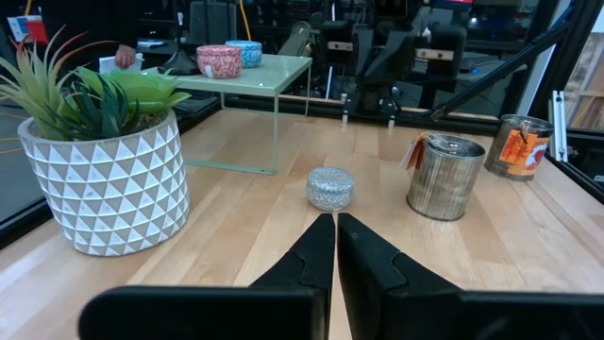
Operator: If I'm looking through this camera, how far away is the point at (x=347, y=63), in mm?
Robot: ~436 mm
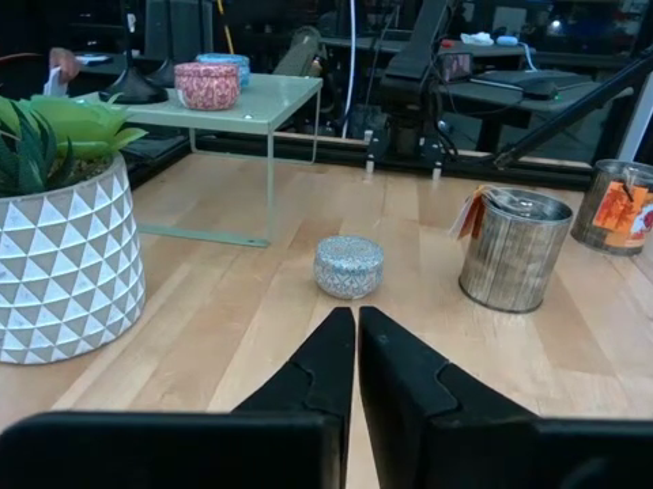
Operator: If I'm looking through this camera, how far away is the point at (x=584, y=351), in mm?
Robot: ~348 mm
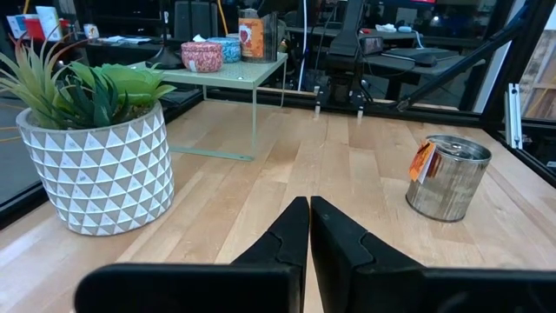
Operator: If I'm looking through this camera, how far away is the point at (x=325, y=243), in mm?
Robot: ~79 mm
